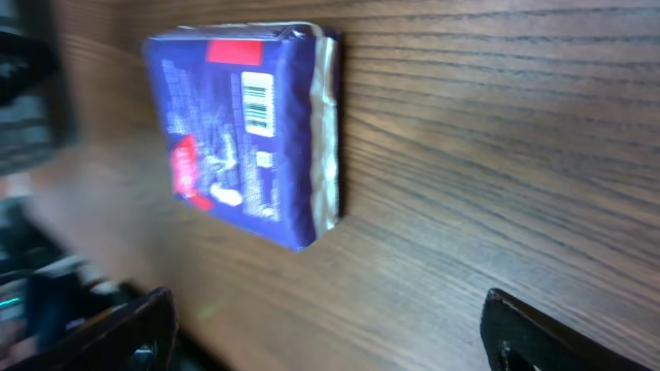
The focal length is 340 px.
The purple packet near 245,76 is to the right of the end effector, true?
no

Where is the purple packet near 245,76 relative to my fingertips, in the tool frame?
left by 4.3 cm, then up by 5.0 cm, then forward by 11.1 cm

